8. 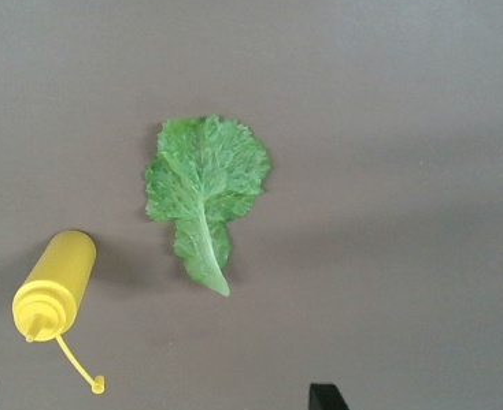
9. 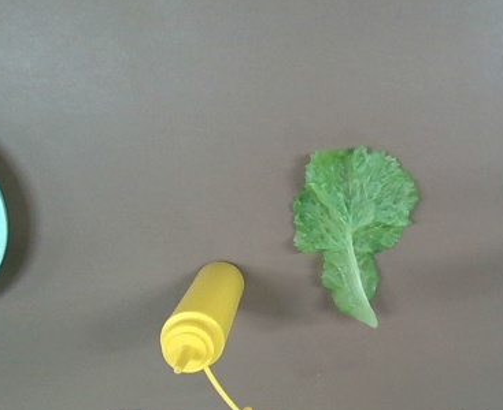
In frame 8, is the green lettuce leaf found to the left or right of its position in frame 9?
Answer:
left
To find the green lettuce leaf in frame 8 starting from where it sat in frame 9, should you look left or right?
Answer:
left
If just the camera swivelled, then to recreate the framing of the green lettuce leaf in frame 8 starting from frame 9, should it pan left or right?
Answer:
right
